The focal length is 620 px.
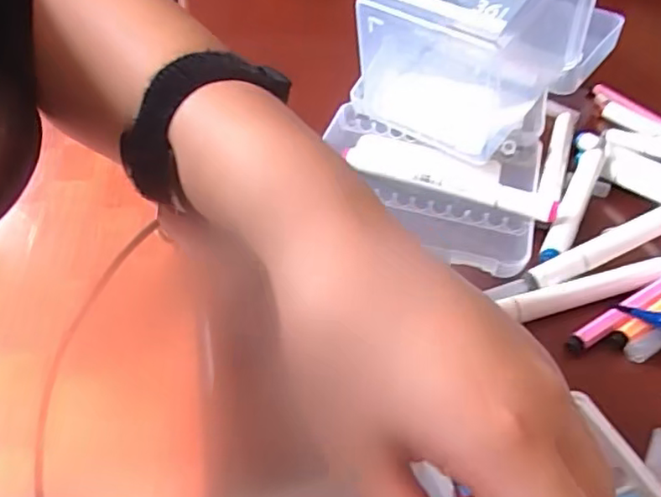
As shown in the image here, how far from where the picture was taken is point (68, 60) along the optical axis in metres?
0.268

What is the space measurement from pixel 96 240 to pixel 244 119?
124.4cm

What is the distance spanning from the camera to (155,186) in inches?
9.78

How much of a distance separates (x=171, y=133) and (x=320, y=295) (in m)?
0.087

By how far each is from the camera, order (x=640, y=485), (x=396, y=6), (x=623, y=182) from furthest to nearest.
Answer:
(x=623, y=182)
(x=396, y=6)
(x=640, y=485)

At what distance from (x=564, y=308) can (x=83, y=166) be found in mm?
1423

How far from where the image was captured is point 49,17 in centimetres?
26.6

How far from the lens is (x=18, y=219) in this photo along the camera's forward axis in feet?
4.605

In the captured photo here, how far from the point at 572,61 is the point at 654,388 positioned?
30.8cm

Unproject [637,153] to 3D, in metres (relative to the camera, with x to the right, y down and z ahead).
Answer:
(0.228, -0.071, 0.459)

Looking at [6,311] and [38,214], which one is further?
[38,214]

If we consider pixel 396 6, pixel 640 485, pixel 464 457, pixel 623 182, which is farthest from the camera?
pixel 623 182

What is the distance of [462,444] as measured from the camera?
0.489 feet

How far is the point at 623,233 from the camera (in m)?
0.366

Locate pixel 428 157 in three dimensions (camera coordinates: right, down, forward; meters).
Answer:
(0.074, -0.069, 0.468)

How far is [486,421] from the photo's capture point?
0.149 meters

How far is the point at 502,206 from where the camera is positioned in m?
0.390

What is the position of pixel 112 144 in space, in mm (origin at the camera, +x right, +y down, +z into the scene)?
(-97, -46, 276)

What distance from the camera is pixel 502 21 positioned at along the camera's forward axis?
364mm

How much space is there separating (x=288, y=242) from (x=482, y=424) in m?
0.092

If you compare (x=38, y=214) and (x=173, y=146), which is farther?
(x=38, y=214)

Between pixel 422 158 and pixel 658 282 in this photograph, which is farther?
pixel 422 158

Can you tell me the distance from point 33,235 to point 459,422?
1.463 metres
